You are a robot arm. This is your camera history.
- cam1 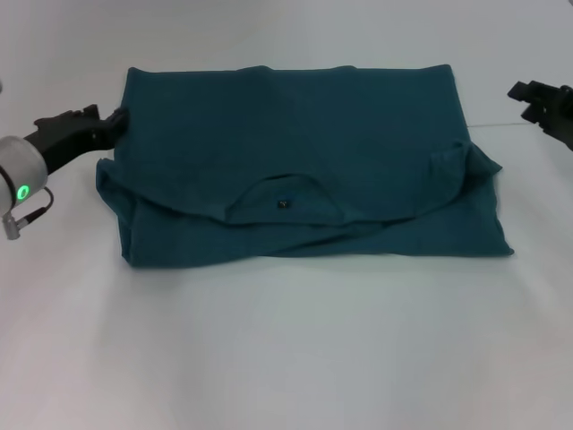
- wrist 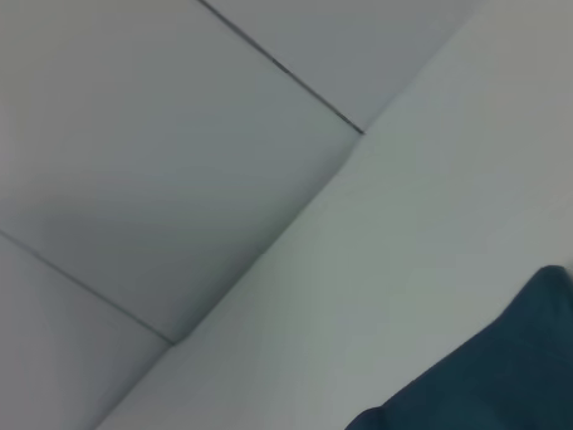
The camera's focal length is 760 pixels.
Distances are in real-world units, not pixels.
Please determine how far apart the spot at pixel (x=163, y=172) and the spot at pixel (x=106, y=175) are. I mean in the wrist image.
2.8 inches
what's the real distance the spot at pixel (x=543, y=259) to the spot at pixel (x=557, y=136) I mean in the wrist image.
That's roughly 4.6 inches.
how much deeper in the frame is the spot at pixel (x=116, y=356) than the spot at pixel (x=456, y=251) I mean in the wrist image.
18.1 inches behind.
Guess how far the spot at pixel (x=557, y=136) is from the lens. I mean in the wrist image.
Roughly 22.0 inches.
